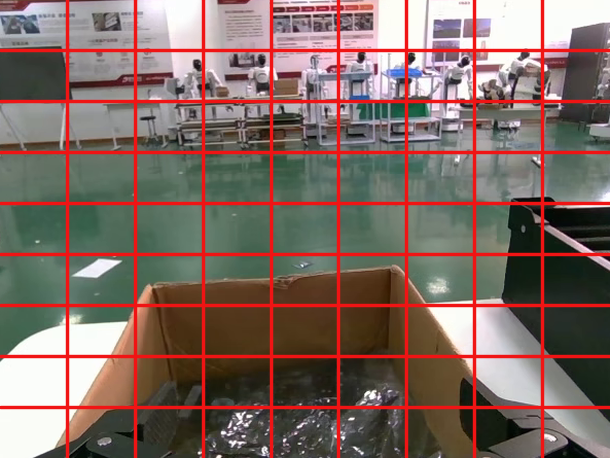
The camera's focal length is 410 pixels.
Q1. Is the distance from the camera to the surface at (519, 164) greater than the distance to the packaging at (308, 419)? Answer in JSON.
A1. {"estimate": true}

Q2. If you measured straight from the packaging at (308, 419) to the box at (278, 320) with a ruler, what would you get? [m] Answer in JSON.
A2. {"estimate_m": 0.10}

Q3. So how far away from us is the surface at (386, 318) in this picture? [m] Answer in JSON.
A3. {"estimate_m": 0.41}

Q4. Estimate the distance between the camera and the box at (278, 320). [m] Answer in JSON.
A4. {"estimate_m": 0.40}

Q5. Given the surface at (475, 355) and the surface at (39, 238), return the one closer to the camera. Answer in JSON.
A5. {"estimate": "surface at (475, 355)"}

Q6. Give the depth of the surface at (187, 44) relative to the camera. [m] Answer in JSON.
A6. {"estimate_m": 6.27}

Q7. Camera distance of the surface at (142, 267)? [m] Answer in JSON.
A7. {"estimate_m": 2.45}

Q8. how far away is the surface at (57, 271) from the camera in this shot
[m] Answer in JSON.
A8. {"estimate_m": 2.43}

